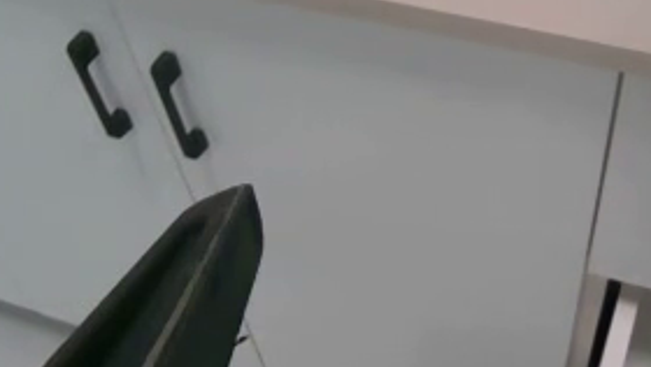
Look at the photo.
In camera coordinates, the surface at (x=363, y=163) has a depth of 64 centimetres.
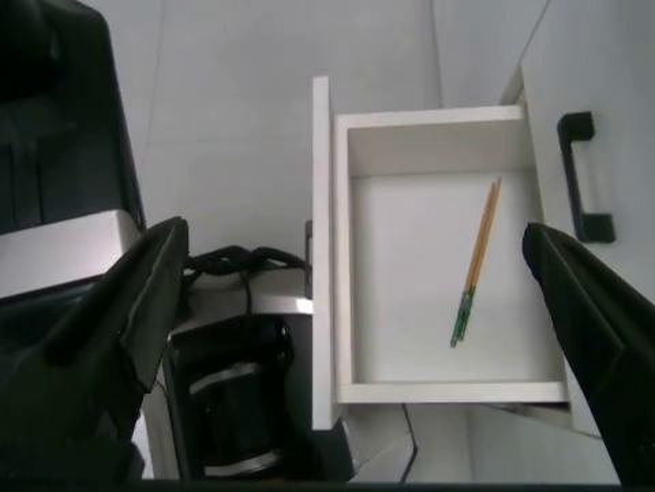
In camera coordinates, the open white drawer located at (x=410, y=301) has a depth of 60 centimetres.
